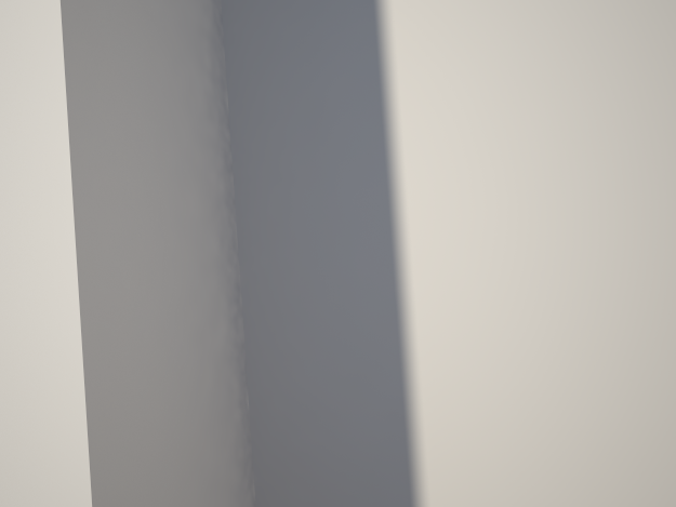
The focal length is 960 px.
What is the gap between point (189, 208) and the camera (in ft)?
2.31

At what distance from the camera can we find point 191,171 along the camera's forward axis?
0.71 m

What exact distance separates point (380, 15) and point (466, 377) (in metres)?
0.28

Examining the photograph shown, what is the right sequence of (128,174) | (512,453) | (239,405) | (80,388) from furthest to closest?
(239,405)
(512,453)
(128,174)
(80,388)

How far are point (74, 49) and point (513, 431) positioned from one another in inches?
15.5

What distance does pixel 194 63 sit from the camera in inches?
28.7

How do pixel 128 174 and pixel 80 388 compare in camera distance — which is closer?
pixel 80 388

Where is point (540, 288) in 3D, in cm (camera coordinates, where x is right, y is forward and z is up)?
(14, 68, -2)

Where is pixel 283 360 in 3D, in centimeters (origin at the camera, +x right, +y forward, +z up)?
(-4, 75, -8)

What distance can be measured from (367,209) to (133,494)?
0.89 ft

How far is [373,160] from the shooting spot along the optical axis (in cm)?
73

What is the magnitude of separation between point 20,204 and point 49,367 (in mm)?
104

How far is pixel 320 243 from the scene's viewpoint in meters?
0.74

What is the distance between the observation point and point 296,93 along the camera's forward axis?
29.5 inches

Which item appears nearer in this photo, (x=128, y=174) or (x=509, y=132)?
(x=128, y=174)

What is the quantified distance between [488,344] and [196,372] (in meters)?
0.21

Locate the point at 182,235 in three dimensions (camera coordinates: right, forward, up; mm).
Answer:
(-113, 690, 13)

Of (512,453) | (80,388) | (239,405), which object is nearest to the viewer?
(80,388)

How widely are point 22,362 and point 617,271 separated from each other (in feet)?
1.29

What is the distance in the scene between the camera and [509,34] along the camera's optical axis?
688 millimetres

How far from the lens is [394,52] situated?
2.36 ft

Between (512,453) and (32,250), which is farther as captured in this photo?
(512,453)

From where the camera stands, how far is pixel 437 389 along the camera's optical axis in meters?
0.70
